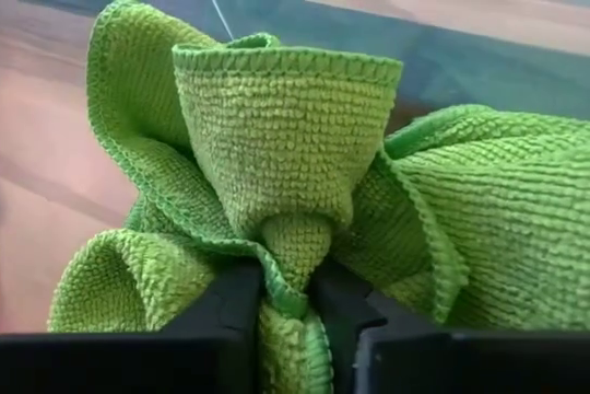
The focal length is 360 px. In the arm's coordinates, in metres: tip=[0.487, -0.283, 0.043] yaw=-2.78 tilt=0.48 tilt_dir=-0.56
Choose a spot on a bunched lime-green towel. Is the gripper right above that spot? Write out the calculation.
Bunched lime-green towel: at (288, 164)
Spot straight below the gripper: (283, 258)
Offset right in the picture ≈ 0.007 m
Offset up in the picture ≈ 0.025 m
Picture right, in the arm's axes = (cos(yaw), sin(yaw)) = (cos(-2.78), sin(-2.78)) = (-0.935, -0.354)
Picture up, in the arm's axes = (-sin(yaw), cos(yaw)) = (0.354, -0.935)
Move = offset right · picture right + offset up · picture up = 0.007 · (-0.935, -0.354) + 0.025 · (0.354, -0.935) = (0.002, -0.026) m
Goal = tip + move = (0.487, -0.283) + (0.002, -0.026) = (0.489, -0.309) m
Distance to move = √(0.002² + (-0.026)²) = 0.026 m
Lined up (within 0.02 m)? 0.026 ≥ 0.02, so no
